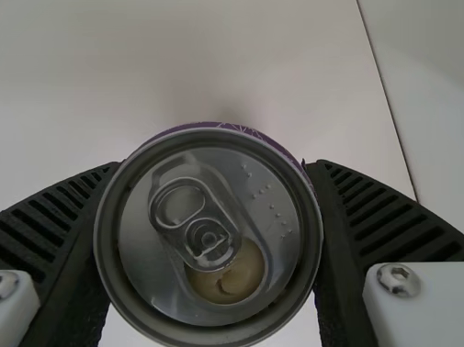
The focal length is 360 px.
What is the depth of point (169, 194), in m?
0.084
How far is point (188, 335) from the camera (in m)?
0.084
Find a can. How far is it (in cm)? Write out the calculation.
Location: (209, 235)
Edge pixels: (95, 237), (322, 237)
Size in pixels = 322 - 95 = 227 px
Actual size ≈ 5.3 cm
Distance from the camera = focal length * actual size / size in pixels = 360 * 5.3 / 227 = 8.4 cm
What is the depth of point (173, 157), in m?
0.085
